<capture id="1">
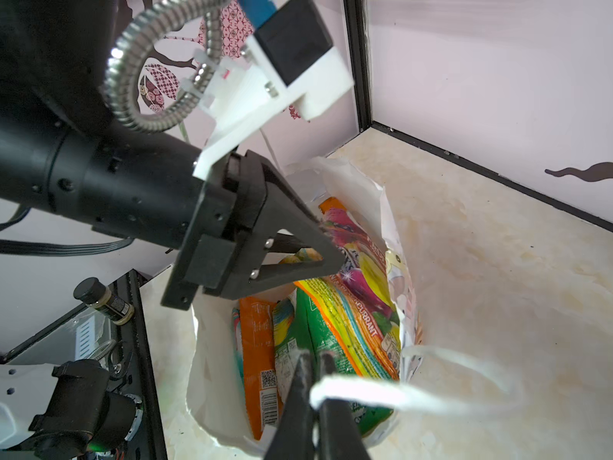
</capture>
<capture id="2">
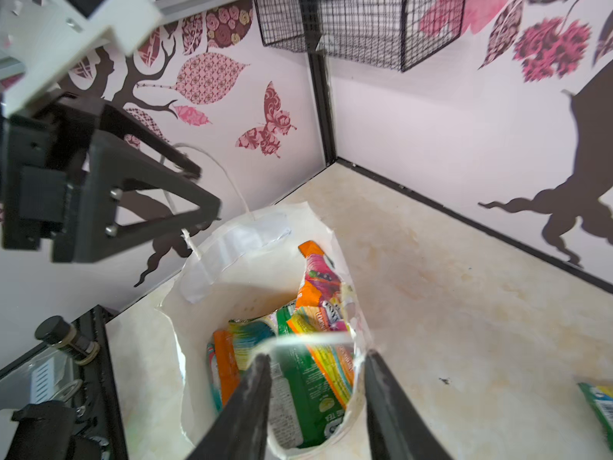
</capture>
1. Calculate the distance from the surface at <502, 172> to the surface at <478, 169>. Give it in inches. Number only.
1.7
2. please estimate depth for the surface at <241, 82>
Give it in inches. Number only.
23.9
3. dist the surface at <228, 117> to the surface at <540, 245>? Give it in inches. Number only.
28.8
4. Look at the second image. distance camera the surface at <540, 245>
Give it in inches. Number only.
19.8
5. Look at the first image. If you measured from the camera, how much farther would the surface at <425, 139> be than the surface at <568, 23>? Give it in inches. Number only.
12.2
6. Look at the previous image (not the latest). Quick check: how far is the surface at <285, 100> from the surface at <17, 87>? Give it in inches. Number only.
4.0
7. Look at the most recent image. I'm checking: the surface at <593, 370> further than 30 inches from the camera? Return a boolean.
False
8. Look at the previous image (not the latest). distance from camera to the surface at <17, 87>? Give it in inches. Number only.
3.8
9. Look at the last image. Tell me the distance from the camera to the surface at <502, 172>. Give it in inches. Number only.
19.3
